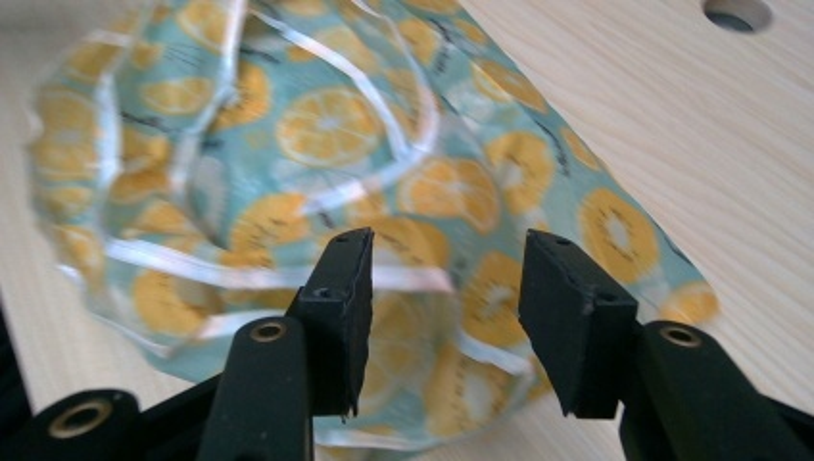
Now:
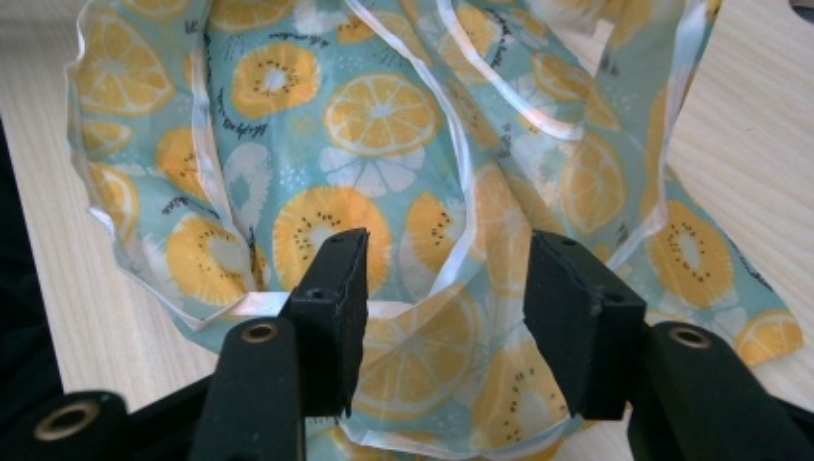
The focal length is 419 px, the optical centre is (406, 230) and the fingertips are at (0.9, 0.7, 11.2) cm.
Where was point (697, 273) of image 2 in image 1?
[626, 253]
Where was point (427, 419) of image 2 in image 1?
[383, 411]
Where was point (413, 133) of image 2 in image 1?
[359, 142]
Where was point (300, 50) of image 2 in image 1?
[252, 69]
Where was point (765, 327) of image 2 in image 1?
[685, 298]
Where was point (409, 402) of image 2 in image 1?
[367, 397]
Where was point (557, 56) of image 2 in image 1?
[496, 62]
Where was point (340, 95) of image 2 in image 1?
[291, 110]
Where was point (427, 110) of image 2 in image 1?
[371, 120]
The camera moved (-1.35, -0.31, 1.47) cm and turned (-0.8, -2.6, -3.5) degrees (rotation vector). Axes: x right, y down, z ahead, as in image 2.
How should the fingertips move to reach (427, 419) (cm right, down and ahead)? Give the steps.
In image 1: (383, 411)
Lens distortion: small
With the camera's turn undone = (383, 411) rotated by (0.8, 2.6, 3.5) degrees = (391, 403)
Shift in x = 391 − 427 = -36 px
Pixels from centre = 391 − 406 = -15 px
Depth = (focal length × move right − pixels from centre × move ahead) ÷ shift = (419 × (-1.35) − (-15) × 1.47) ÷ (-36) = (-565.65 − (-22.05)) ÷ (-36) = -543.6 ÷ (-36) = 15.1 cm
Right of the camera = (x − centre x) × depth ÷ focal length = (427 − 406) × 15.1 ÷ 419 = 0.8 cm
Down from the camera = (y − centre y) × depth ÷ focal length = (419 − 230) × 15.1 ÷ 419 = 6.8 cm
From the fingertips = (right, down, depth) − fingertips = (0.8, 6.8, 15.1) − (0.9, 0.7, 11.2) = (-0.1, 6.1, 3.9) cm
Between the fingers? no
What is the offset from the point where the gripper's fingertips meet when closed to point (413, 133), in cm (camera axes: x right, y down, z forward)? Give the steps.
In image 1: (359, 142)
Lens distortion: small
With the camera's turn undone = (359, 142) rotated by (0.8, 2.6, 3.5) degrees = (384, 134)
Shift in x = 384 − 413 = -29 px
Pixels from centre = 384 − 406 = -22 px
Depth = (focal length × move right − pixels from centre × move ahead) ÷ shift = (419 × (-1.35) − (-22) × 1.47) ÷ (-29) = (-565.65 − (-32.34)) ÷ (-29) = -533.31 ÷ (-29) = 18.4 cm
Right of the camera = (x − centre x) × depth ÷ focal length = (413 − 406) × 18.4 ÷ 419 = 0.3 cm
Down from the camera = (y − centre y) × depth ÷ focal length = (133 − 230) × 18.4 ÷ 419 = -4.3 cm
From the fingertips = (right, down, depth) − fingertips = (0.3, -4.3, 18.4) − (0.9, 0.7, 11.2) = (-0.6, -5.0, 7.2) cm
Between the fingers? no
